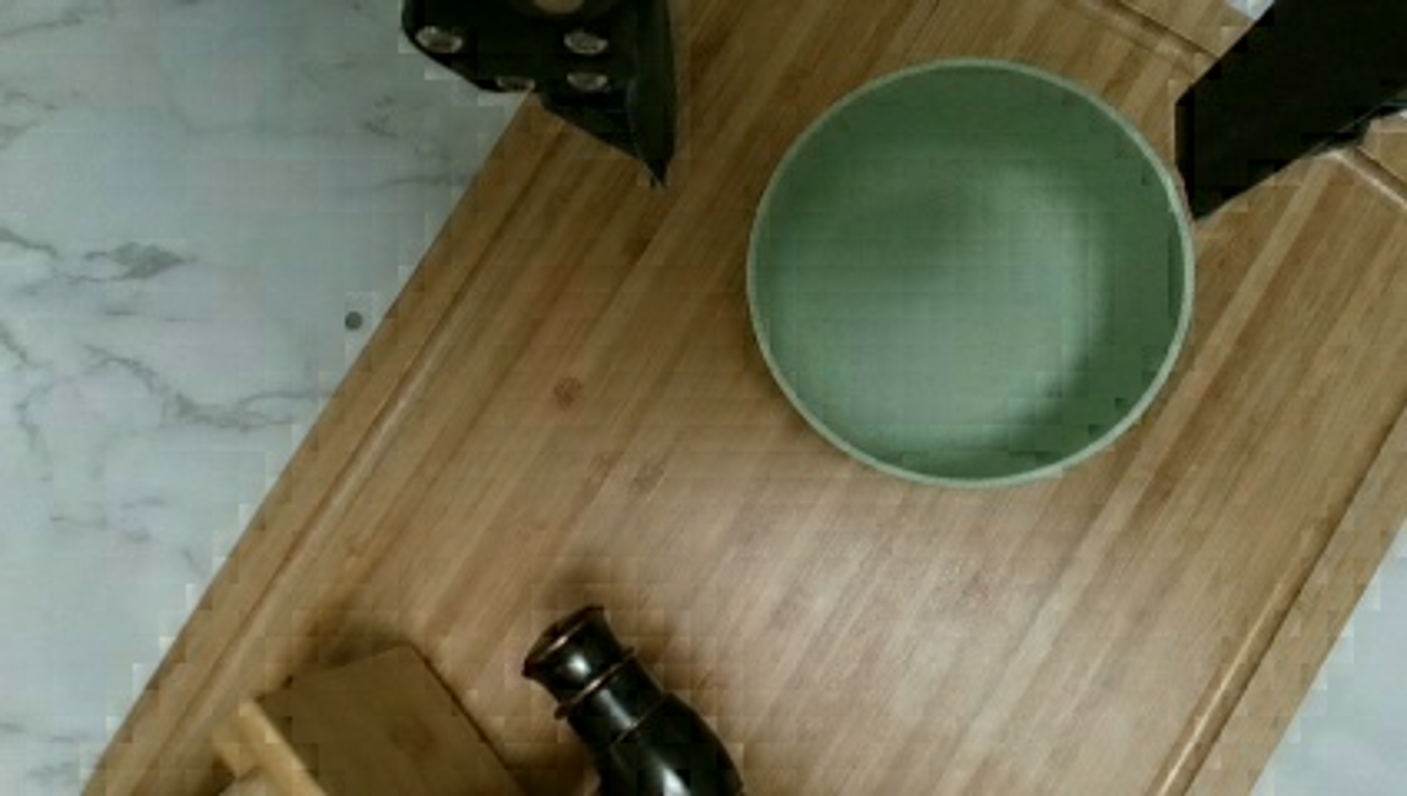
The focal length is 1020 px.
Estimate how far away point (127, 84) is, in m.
0.364
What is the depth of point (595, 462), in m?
0.321
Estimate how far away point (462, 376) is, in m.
0.327
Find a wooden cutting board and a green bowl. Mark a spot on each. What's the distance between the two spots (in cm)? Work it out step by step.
Wooden cutting board: at (924, 638), depth ≈ 30.7 cm
Green bowl: at (970, 257), depth ≈ 31.7 cm
Gap across the image ≈ 11.7 cm
Depth gap = 31.7 - 30.7 = 1.0 cm
Distance = √(gap across the image² + depth gap²) = √(11.7² + 1.0²) = 11.7 cm
